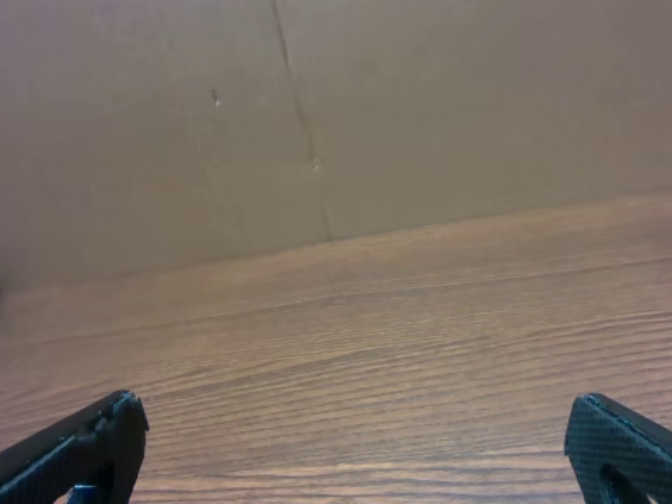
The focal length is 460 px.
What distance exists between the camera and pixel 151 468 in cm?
34.6

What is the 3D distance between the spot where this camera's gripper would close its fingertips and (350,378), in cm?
29.6

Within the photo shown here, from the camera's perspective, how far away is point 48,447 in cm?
6.9

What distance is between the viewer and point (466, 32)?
1.664ft

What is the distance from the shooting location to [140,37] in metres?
0.55

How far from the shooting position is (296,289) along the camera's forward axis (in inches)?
21.43

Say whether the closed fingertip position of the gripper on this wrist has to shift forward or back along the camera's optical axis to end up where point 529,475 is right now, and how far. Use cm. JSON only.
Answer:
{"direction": "forward", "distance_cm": 17.2}

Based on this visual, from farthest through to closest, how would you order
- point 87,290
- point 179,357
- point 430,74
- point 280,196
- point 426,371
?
point 87,290 → point 280,196 → point 430,74 → point 179,357 → point 426,371

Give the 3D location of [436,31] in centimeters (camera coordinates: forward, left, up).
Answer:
(51.0, -11.5, 25.2)

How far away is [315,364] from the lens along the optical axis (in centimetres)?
41.0

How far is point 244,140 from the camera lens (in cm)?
59.3

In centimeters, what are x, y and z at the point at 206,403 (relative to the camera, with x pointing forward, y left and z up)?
(39.6, 11.1, -13.1)

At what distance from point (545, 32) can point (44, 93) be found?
2.029 ft

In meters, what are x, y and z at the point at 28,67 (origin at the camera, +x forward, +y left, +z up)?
(0.580, 0.384, 0.231)

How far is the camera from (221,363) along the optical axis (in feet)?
1.47

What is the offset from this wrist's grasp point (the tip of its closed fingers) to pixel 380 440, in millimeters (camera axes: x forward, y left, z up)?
(223, -27, -98)

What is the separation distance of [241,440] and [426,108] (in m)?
0.42

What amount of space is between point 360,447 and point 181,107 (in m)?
0.47

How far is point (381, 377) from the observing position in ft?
1.23

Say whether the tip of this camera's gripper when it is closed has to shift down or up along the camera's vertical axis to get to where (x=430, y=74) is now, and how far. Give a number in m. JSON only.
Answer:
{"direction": "up", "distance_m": 0.244}

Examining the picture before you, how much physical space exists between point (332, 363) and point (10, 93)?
549mm

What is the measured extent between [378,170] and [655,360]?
14.73 inches

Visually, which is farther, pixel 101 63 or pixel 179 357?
pixel 101 63

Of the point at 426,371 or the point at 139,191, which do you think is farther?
the point at 139,191

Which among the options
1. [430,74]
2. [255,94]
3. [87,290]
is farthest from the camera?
[87,290]

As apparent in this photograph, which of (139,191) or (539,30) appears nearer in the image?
(539,30)

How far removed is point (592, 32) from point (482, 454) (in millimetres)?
470
